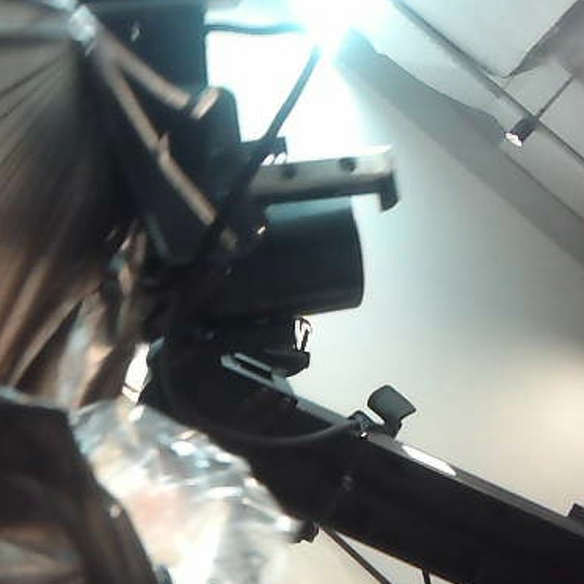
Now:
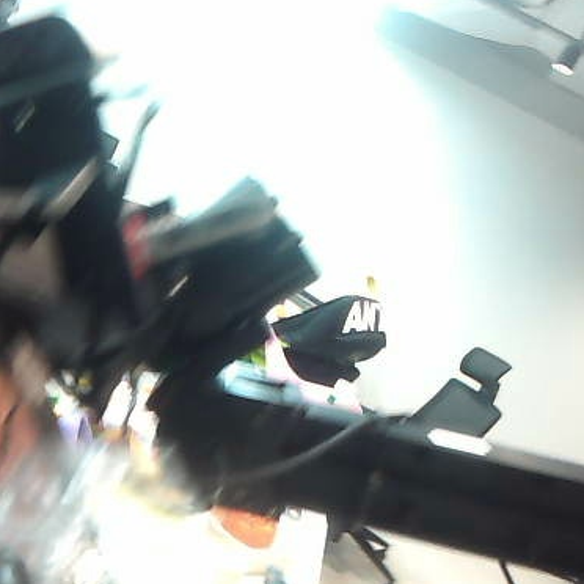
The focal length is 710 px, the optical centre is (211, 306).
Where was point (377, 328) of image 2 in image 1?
[303, 348]
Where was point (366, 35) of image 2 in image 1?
[339, 67]
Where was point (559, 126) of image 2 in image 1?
[499, 193]
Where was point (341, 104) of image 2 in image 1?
[303, 128]
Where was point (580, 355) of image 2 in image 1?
[477, 411]
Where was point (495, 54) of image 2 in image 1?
[454, 112]
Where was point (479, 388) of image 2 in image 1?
[383, 424]
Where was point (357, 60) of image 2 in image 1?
[326, 89]
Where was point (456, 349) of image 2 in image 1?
[366, 384]
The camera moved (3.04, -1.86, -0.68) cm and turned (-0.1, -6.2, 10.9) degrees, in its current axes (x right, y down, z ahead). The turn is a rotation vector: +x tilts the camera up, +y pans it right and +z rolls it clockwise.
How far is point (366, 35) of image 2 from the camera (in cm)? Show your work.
Same point in image 1: (339, 67)
Lens distortion: small
Corrected for the turn = (339, 67) rotated by (0.1, 6.2, -10.9) degrees = (370, 33)
Disparity in x = 370 - 366 = 4 px, too small to triangulate
Depth ≈ 461.9 cm
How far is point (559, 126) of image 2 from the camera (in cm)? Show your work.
Same point in image 1: (499, 193)
Lens distortion: small
Corrected for the turn = (499, 193) rotated by (0.1, 6.2, -10.9) degrees = (564, 123)
Disparity in x = 564 - 559 = 5 px, too small to triangulate
Depth ≈ 458.0 cm
